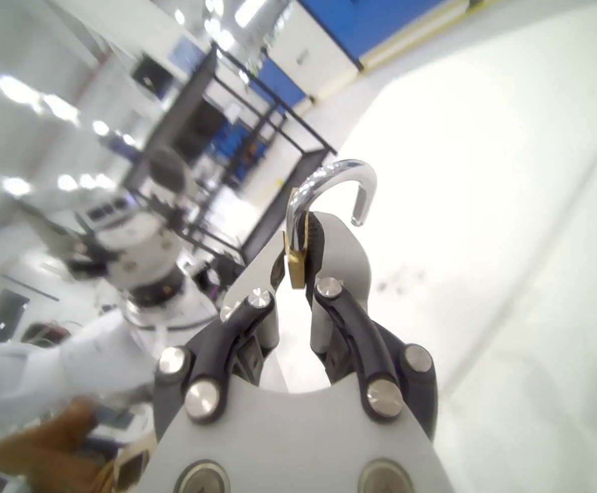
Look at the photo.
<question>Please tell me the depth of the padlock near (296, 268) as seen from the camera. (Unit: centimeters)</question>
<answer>approx. 10.8 centimeters</answer>
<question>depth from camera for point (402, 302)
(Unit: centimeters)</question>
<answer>approx. 25.0 centimeters</answer>
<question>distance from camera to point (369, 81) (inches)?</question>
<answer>approx. 96.6 inches</answer>
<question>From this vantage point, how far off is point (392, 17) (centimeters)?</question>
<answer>approx. 207.7 centimeters</answer>
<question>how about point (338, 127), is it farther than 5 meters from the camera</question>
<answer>no</answer>
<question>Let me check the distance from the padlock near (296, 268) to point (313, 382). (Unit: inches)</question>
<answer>approx. 9.6 inches</answer>
